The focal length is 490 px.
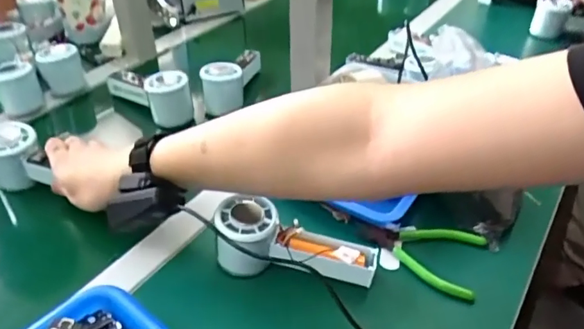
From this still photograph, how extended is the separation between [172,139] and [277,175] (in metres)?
0.116

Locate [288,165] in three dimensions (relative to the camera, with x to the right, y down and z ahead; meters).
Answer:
(-0.003, 0.001, 0.356)

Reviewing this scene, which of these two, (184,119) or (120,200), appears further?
(184,119)

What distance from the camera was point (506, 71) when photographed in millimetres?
283

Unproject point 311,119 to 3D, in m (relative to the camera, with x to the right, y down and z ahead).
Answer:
(0.013, -0.030, 0.325)

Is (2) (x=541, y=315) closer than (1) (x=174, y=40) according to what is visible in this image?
Yes

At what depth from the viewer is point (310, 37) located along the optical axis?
72.7 centimetres

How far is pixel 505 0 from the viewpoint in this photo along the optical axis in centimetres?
105.3

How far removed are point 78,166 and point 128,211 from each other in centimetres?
11.4

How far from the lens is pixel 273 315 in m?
0.435

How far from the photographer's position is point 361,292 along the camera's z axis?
1.474 feet

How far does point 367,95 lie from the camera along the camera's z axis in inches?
12.61

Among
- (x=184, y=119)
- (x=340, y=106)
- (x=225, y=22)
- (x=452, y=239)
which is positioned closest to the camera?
(x=340, y=106)

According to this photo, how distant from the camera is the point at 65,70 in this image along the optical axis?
2.333 ft

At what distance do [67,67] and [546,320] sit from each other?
2.324ft

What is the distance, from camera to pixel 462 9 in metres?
1.122

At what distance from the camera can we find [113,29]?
2.583 ft

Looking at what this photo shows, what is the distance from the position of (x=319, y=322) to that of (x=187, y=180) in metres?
0.170

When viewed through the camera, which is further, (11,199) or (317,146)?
(11,199)

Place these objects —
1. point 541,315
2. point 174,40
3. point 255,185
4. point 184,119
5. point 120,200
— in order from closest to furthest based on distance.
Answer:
point 255,185, point 120,200, point 541,315, point 184,119, point 174,40

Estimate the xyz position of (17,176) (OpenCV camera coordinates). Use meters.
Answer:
(-0.315, 0.014, 0.557)

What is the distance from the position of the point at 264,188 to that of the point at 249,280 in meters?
0.118

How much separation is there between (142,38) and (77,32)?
133mm
